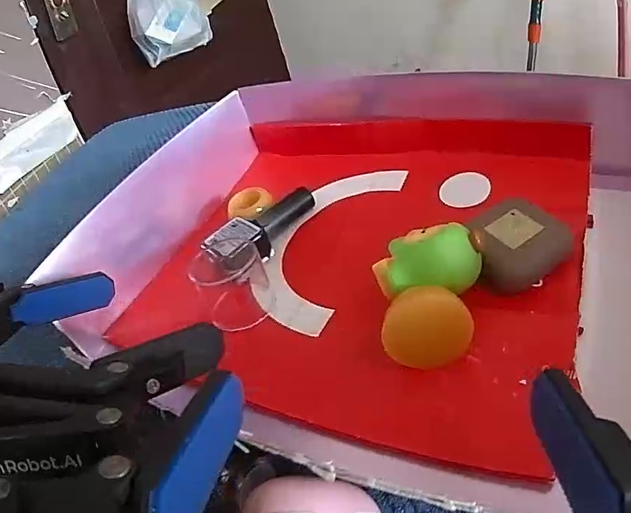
the green toy z distance from camera (cm): 18.6
